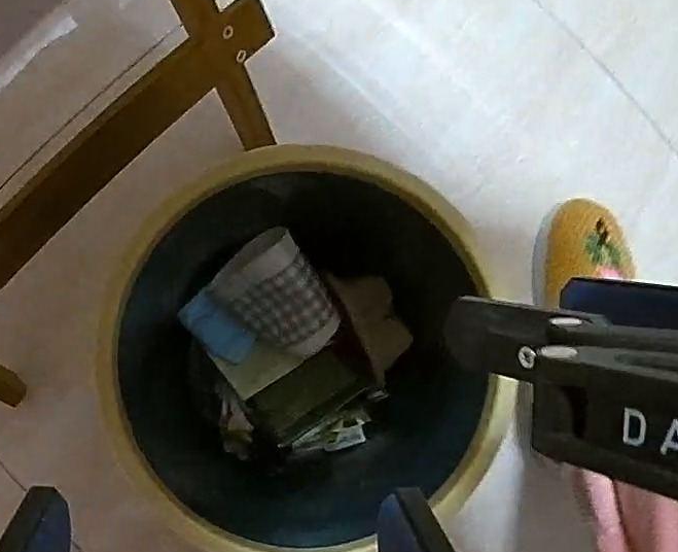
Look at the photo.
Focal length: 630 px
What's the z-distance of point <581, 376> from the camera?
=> Roughly 9.9 cm.
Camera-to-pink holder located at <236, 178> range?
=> I don't see a pink holder.
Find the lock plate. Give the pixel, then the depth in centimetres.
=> No lock plate in view, so I can't say.
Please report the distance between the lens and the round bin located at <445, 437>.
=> About 39.0 cm.
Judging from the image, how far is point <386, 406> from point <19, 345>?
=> Roughly 34.3 cm in a straight line.
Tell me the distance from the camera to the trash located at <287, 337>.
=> Roughly 45.7 cm.
